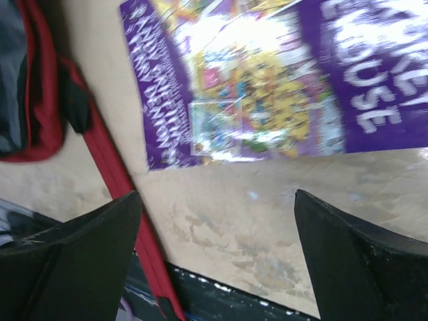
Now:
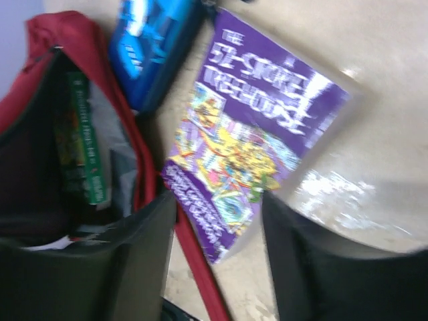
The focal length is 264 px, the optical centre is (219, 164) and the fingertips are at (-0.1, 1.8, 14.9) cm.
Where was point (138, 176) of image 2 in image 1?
[28, 58]
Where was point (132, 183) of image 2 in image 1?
[19, 71]
